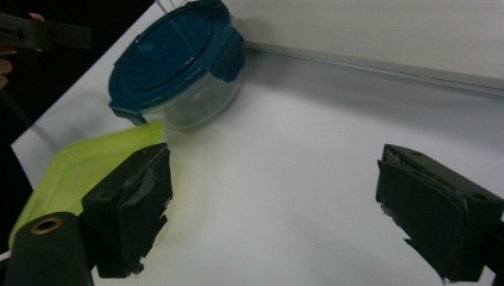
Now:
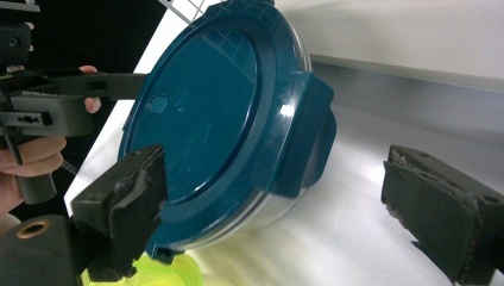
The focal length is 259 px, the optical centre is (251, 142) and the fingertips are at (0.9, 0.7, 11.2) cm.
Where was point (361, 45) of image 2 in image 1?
[267, 38]
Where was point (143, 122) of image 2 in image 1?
[134, 56]
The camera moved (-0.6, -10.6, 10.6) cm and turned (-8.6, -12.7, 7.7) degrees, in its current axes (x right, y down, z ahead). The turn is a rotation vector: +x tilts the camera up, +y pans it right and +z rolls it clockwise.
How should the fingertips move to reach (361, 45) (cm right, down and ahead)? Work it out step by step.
Match in image 1: (267, 38)
Lens distortion: small
Corrected for the turn = (267, 38) rotated by (8.6, 12.7, -7.7) degrees = (311, -21)
Shift in y = -21 - 45 = -66 px
Pixels from centre = -21 - 142 = -163 px
Depth = (focal length · move down - pixels from centre · move ahead) / shift = (259 · (-10.6) - (-163) · 10.6) / (-66) = (-2745.4 - (-1727.8)) / (-66) = -1017.6 / (-66) = 15.4 cm
Right of the camera = (x - centre x) · depth / focal length = (361 - 251) · 15.4 / 259 = 6.5 cm
Down from the camera = (y - centre y) · depth / focal length = (45 - 142) · 15.4 / 259 = -5.8 cm
Offset = (right, down, depth) - fingertips = (6.5, -5.8, 15.4) - (0.9, 0.7, 11.2) = (5.6, -6.5, 4.2) cm
Between the fingers? no
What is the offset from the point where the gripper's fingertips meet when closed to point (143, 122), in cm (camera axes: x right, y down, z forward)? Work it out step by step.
Match in image 1: (134, 56)
Lens distortion: small
Corrected for the turn = (134, 56) rotated by (8.6, 12.7, -7.7) degrees = (181, 32)
Shift in y = 32 - 122 = -90 px
Pixels from centre = 32 - 142 = -110 px
Depth = (focal length · move down - pixels from centre · move ahead) / shift = (259 · (-10.6) - (-110) · 10.6) / (-90) = (-2745.4 - (-1166)) / (-90) = -1579.4 / (-90) = 17.5 cm
Right of the camera = (x - centre x) · depth / focal length = (143 - 251) · 17.5 / 259 = -7.3 cm
Down from the camera = (y - centre y) · depth / focal length = (122 - 142) · 17.5 / 259 = -1.4 cm
Offset = (right, down, depth) - fingertips = (-7.3, -1.4, 17.5) - (0.9, 0.7, 11.2) = (-8.2, -2.1, 6.3) cm
Between the fingers? no
